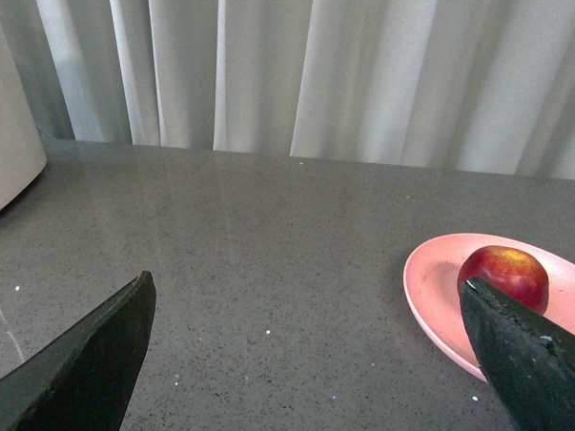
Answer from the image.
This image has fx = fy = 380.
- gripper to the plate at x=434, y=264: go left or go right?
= right
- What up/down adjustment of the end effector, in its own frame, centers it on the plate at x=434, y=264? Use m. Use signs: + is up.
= -0.222
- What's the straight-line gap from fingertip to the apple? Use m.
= 0.344
